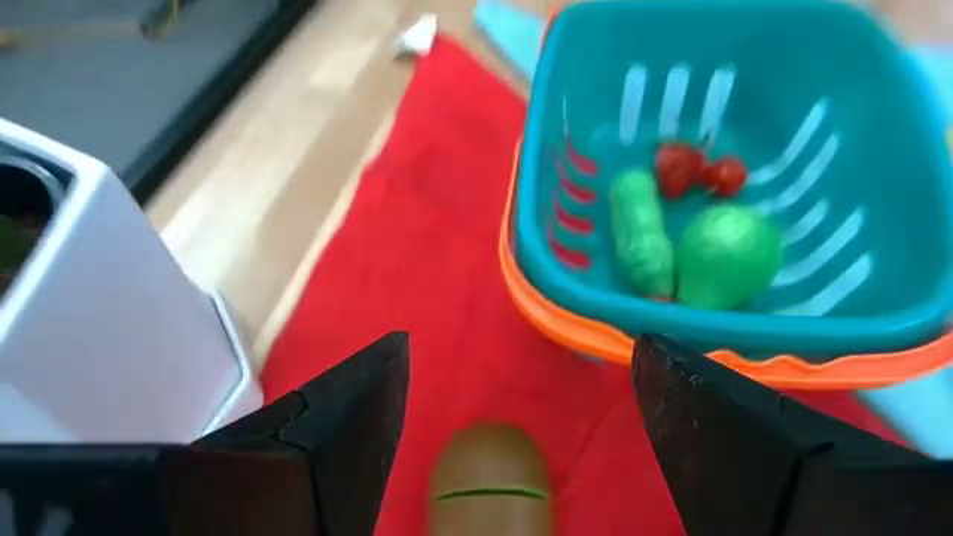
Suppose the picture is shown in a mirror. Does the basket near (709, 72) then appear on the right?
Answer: no
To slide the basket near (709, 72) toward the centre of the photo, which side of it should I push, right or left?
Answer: right
